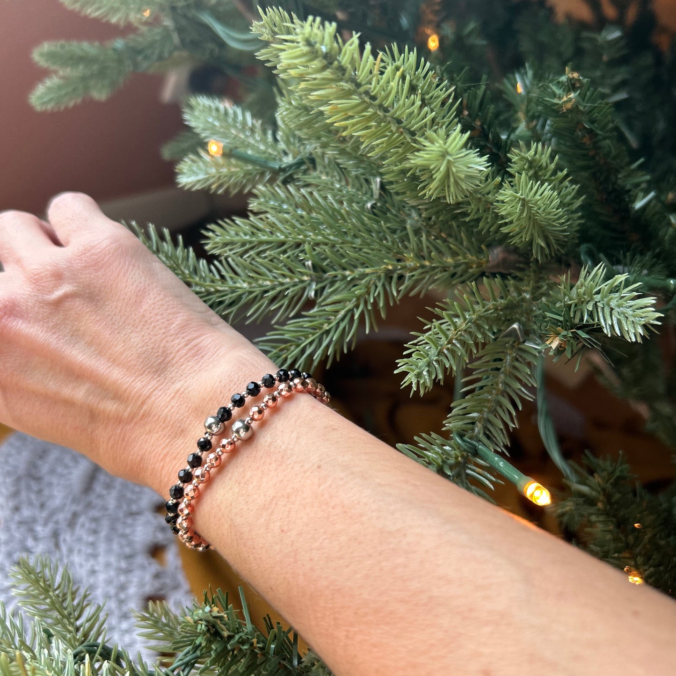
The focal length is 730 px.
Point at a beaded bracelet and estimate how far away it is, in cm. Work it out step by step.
Pixel: (228, 445)
Endpoints: (167, 522), (294, 368)
Size in the image = sqrt((294 - 167)**2 + (522 - 368)**2) = 200 px
Actual size ~ 6.0 cm
Distance = focal length * actual size / size in the image = 730 * 6.0 / 200 = 21.9 cm
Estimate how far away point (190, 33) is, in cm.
31.3
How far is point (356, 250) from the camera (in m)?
0.240
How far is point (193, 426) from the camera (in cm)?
22.9
